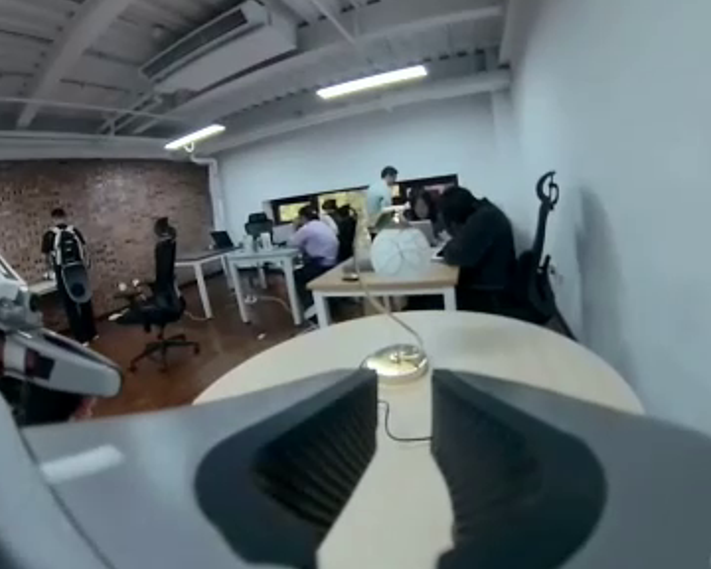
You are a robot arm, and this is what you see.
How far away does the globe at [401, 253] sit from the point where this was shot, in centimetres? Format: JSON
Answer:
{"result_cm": 58.9}
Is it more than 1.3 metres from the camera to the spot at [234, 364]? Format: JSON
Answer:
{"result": true}
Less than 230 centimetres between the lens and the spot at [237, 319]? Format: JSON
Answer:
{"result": false}
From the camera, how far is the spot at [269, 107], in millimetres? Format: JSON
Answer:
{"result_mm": 3795}
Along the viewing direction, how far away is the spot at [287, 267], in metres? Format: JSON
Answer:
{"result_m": 2.859}
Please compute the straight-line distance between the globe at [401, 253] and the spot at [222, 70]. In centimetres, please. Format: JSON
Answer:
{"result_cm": 289.4}
